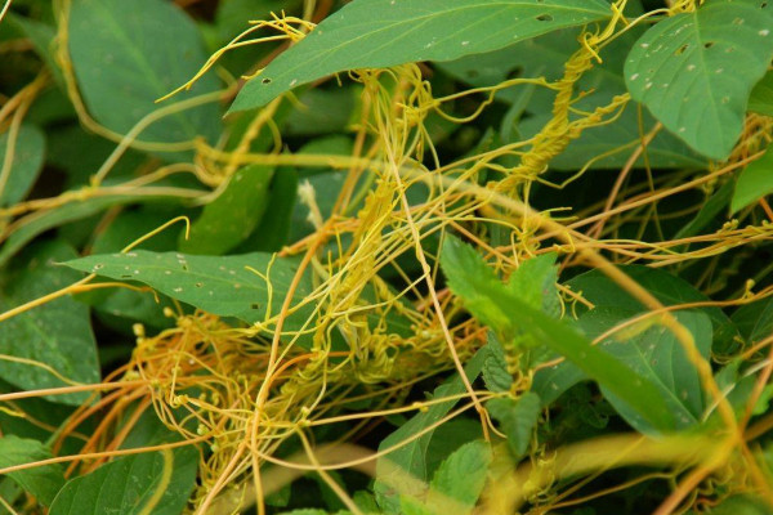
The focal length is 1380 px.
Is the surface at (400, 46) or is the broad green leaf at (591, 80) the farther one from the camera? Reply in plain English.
In terms of distance to the camera, between the surface at (400, 46) and the broad green leaf at (591, 80) the larger belongs to the broad green leaf at (591, 80).
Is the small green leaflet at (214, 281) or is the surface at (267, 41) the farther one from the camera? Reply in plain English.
In terms of distance to the camera, between the small green leaflet at (214, 281) and the surface at (267, 41) the larger belongs to the surface at (267, 41).
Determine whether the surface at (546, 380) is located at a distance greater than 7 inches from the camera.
Yep
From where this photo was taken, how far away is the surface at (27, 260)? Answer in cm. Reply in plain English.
In this image, the depth of the surface at (27, 260) is roughly 48.5 centimetres.
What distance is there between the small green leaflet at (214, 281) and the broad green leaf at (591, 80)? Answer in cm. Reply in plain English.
The small green leaflet at (214, 281) and the broad green leaf at (591, 80) are 14.5 centimetres apart.
